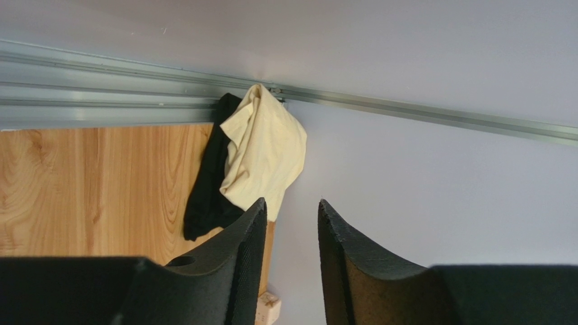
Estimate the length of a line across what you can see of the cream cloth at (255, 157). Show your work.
True size ≈ 21.3 cm
Edges: (231, 203), (283, 107)
Size in the image = √((283 - 231)² + (203 - 107)²) = 109 px
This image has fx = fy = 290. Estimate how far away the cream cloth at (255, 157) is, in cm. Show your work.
Distance from the camera = focal length × true size / size in the image = 290 × 21.3 / 109 = 56.7 cm
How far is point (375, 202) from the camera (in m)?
0.65
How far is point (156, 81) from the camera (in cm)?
40.6
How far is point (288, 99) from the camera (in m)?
0.71
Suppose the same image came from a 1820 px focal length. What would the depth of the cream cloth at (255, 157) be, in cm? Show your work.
Distance from the camera = focal length × true size / size in the image = 1820 × 21.3 / 109 = 355.7 cm
